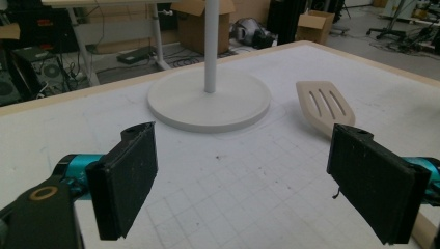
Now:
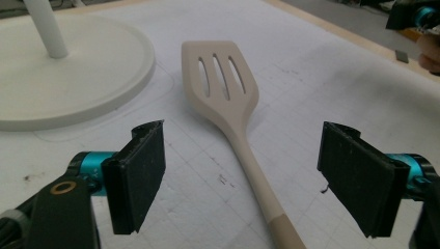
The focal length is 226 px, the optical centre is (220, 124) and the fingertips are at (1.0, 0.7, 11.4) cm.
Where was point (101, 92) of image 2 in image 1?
[244, 113]
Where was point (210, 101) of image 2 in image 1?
[322, 119]
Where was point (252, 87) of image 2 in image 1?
[349, 112]
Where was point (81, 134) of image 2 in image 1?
[238, 136]
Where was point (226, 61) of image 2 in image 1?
[328, 94]
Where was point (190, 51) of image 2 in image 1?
[303, 87]
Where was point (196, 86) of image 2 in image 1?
[311, 110]
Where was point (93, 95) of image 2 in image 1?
[241, 114]
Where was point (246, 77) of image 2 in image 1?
[344, 105]
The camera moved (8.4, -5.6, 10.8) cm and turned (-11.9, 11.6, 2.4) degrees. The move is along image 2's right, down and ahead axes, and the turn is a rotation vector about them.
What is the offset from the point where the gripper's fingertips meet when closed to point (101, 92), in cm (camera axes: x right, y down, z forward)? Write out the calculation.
Same point in image 1: (244, 113)
Lens distortion: small
Without the rotation = (244, 113) rotated by (11.9, -11.6, -2.4) degrees = (196, 65)
Shift in x = 196 - 101 = 95 px
Pixels from centre = 196 - 220 = -24 px
Depth = (focal length * move right - pixels from centre * move ahead) / shift = (226 * 8.4 - (-24) * 10.8) / 95 = (1898.4 - (-259.2)) / 95 = 2157.6 / 95 = 22.7 cm
Right of the camera = (x - centre x) * depth / focal length = (101 - 220) * 22.7 / 226 = -12.0 cm
Down from the camera = (y - centre y) * depth / focal length = (92 - 124) * 22.7 / 226 = -3.2 cm
From the fingertips = (right, down, depth) - fingertips = (-12.0, -3.2, 22.7) - (1.0, 0.7, 11.4) = (-13.0, -3.9, 11.3) cm
Between the fingers? no
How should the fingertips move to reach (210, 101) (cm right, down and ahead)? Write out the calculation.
Same point in image 1: (322, 119)
Lens distortion: small
Without the rotation = (322, 119) rotated by (11.9, -11.6, -2.4) degrees = (272, 70)
Shift in x = 272 - 210 = 62 px
Pixels from centre = 272 - 220 = 52 px
Depth = (focal length * move right - pixels from centre * move ahead) / shift = (226 * 8.4 - 52 * 10.8) / 62 = (1898.4 - 561.6) / 62 = 1336.8 / 62 = 21.6 cm
Right of the camera = (x - centre x) * depth / focal length = (210 - 220) * 21.6 / 226 = -1.0 cm
Down from the camera = (y - centre y) * depth / focal length = (101 - 124) * 21.6 / 226 = -2.2 cm
From the fingertips = (right, down, depth) - fingertips = (-1.0, -2.2, 21.6) - (1.0, 0.7, 11.4) = (-2.0, -2.9, 10.2) cm
Between the fingers? no
